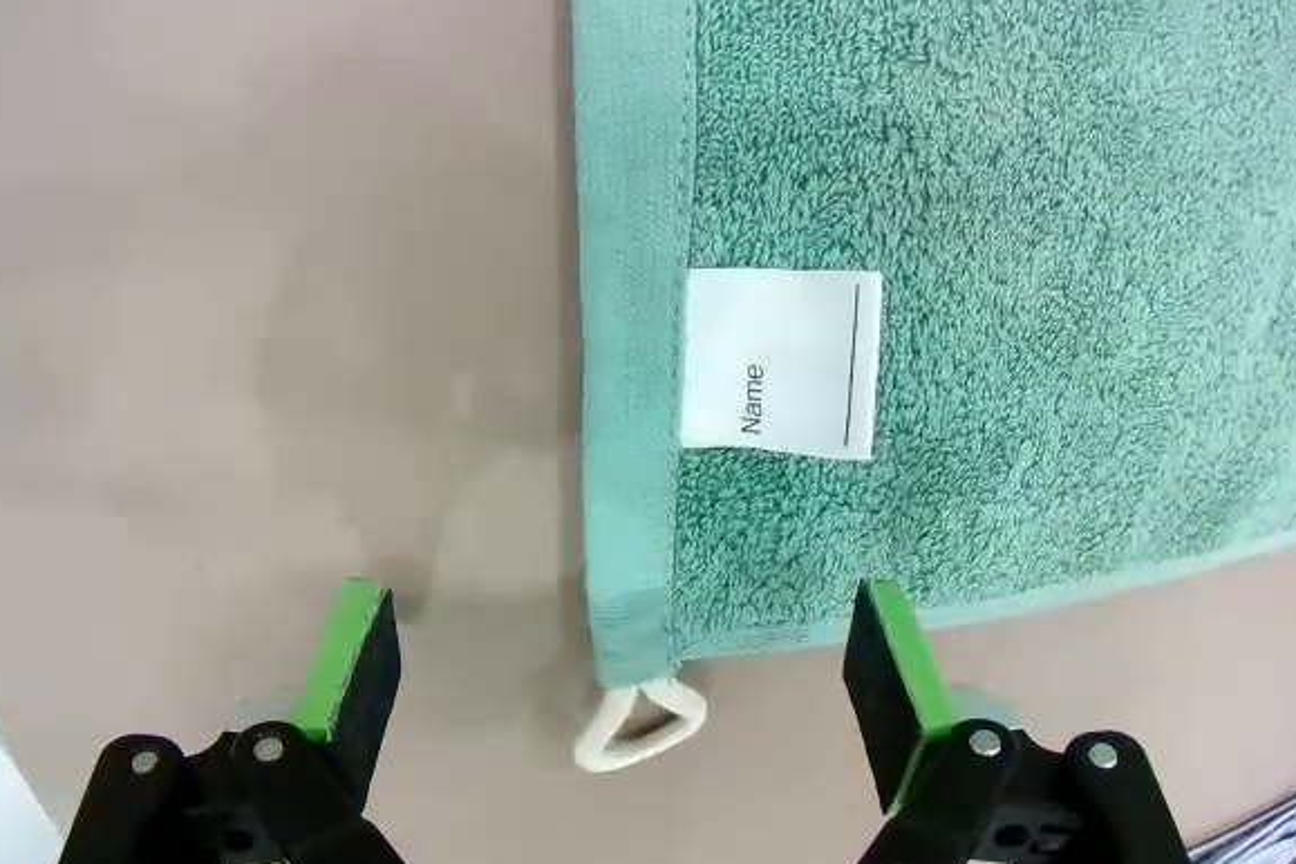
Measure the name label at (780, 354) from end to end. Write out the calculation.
Physical size ≈ 3.1 cm
Opposite edges: (777, 450), (784, 271)
Size in the image = sqrt((784 - 777)^2 + (450 - 271)^2) = 179 px
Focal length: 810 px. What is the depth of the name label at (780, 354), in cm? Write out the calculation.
Depth = focal length * physical size / size in the image = 810 * 3.1 / 179 = 14.0 cm
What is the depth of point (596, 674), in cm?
16.2
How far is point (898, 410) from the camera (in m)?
0.142
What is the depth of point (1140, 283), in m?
0.137
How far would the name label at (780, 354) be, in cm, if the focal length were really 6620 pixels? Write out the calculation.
Depth = focal length * physical size / size in the image = 6620 * 3.1 / 179 = 114.6 cm
